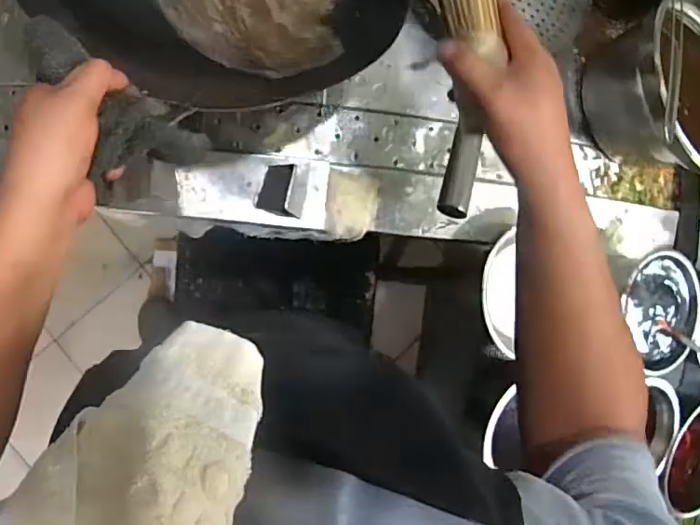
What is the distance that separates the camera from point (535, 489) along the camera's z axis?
0.274 meters

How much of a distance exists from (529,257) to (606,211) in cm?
45.3

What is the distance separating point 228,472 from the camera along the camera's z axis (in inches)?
8.37

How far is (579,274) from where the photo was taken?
379 mm

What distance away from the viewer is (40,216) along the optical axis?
0.293m

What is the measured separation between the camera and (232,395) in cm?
23.8

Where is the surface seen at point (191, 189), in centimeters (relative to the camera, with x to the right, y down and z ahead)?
(-17.8, -8.3, 62.7)

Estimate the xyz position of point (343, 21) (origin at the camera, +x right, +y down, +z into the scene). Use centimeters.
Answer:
(0.4, -24.5, 55.7)

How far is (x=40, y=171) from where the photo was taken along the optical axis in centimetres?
28.9

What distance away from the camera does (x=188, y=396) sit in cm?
22.8

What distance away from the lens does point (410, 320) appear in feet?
4.823

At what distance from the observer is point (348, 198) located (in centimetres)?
68.7

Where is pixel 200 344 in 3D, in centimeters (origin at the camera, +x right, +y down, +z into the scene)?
(-6.5, 3.6, 24.5)
